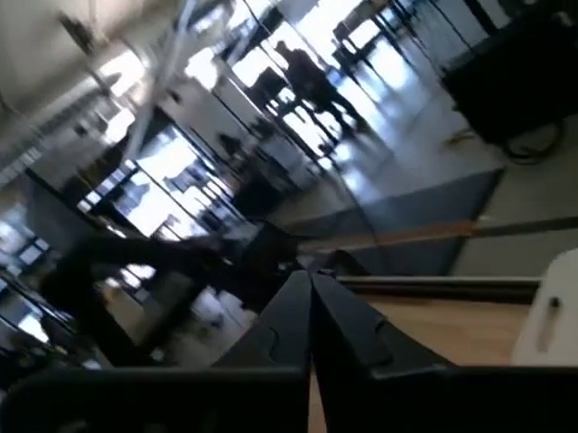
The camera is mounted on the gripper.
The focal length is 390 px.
Operator: I need to know which is nearer the camera, the point at (396,236) or the point at (158,59).
Robot: Measured from the camera, the closer of the point at (396,236) and the point at (158,59) is the point at (396,236).
Operator: What depth would a depth sensor at the camera report for the point at (71,238) in cm?
Robot: From the lens, the point at (71,238) is about 111 cm away.
Operator: Estimate the true distance between the point at (71,238) and the point at (396,236). I need it in cm.
Robot: The estimated distance from the point at (396,236) to the point at (71,238) is 190 cm.
Operator: I'd like to know the distance between the point at (247,291) and the point at (543,175). I need it in cm.
Robot: The point at (543,175) lies at a distance from the point at (247,291) of about 188 cm.
